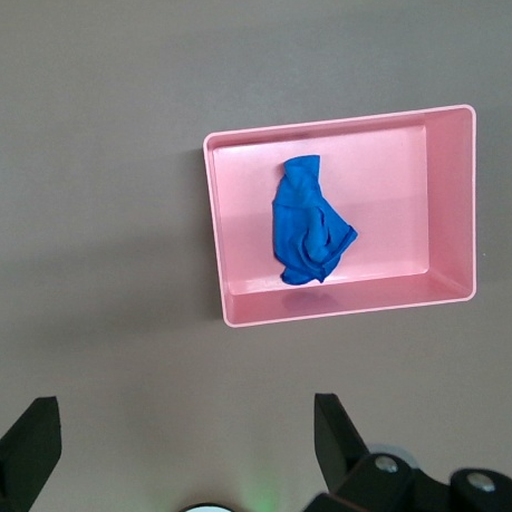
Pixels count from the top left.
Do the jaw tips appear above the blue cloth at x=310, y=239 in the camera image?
No.

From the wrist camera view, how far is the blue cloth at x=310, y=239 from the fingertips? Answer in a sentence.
Measured at the fingertips, my distance to the blue cloth at x=310, y=239 is 17.6 in.

